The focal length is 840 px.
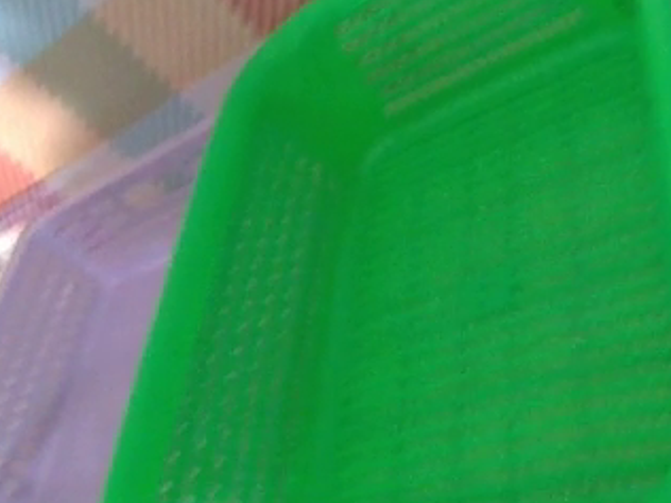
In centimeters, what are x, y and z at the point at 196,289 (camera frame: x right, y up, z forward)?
(-7.0, -1.9, 41.9)

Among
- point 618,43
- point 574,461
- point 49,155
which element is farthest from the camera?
point 49,155

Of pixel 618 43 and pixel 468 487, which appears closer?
pixel 468 487

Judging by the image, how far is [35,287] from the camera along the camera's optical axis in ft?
2.11

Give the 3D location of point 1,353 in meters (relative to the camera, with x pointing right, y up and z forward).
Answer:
(-0.246, -0.075, 0.607)

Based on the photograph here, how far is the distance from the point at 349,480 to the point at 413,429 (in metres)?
0.04

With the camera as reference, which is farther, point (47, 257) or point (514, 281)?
point (47, 257)

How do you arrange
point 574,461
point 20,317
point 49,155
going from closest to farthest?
point 574,461
point 20,317
point 49,155

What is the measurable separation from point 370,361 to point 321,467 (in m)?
0.06

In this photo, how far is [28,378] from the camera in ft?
2.03

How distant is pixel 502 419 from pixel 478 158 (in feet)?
0.55

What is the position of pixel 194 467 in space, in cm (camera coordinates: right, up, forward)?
(-6.4, -9.8, 37.5)

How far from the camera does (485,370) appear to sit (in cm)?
38.3

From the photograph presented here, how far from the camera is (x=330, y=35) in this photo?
0.50 m

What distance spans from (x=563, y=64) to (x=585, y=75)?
0.068ft

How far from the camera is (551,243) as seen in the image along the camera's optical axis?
403 mm

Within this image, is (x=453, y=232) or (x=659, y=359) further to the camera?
(x=453, y=232)

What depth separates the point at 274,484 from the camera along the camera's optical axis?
0.40m

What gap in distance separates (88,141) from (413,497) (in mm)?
442

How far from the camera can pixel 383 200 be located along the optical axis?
1.671 ft

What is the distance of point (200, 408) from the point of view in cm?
39.1

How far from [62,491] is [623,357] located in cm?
39.3

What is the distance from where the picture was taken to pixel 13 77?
2.097ft
